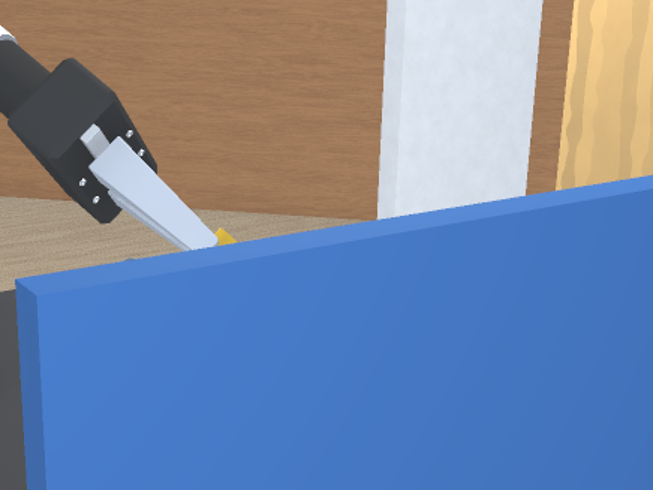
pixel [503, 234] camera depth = 489 mm
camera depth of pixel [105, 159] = 713 mm
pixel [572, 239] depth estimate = 516 mm
